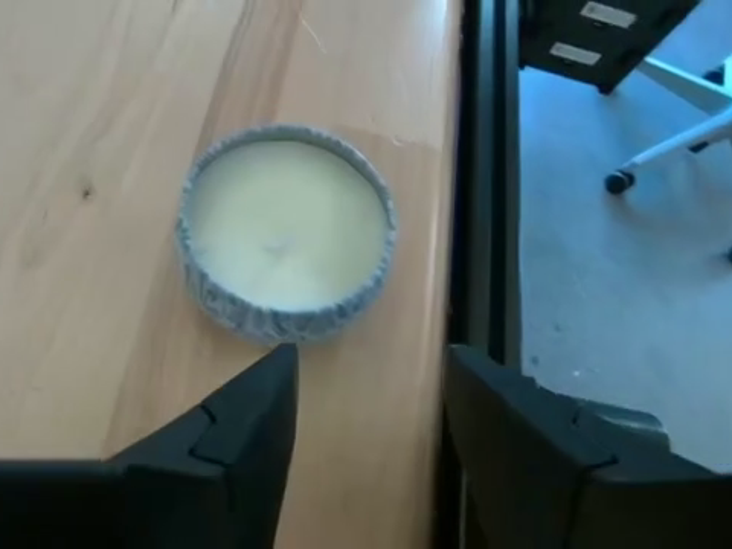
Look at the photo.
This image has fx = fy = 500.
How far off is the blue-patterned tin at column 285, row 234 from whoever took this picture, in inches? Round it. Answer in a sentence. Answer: Measured from the camera, the blue-patterned tin at column 285, row 234 is 5 inches away.
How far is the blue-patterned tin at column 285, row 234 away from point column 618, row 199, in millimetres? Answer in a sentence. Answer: A string stretched from the blue-patterned tin at column 285, row 234 to point column 618, row 199 would measure 1416 millimetres.
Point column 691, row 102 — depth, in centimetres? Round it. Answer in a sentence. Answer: Point column 691, row 102 appears at a camera distance of 148 centimetres.
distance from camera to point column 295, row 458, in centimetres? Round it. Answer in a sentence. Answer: In this image, the depth of point column 295, row 458 is roughly 14 centimetres.
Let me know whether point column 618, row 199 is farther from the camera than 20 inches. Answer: Yes.
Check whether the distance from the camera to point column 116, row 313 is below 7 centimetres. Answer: No.
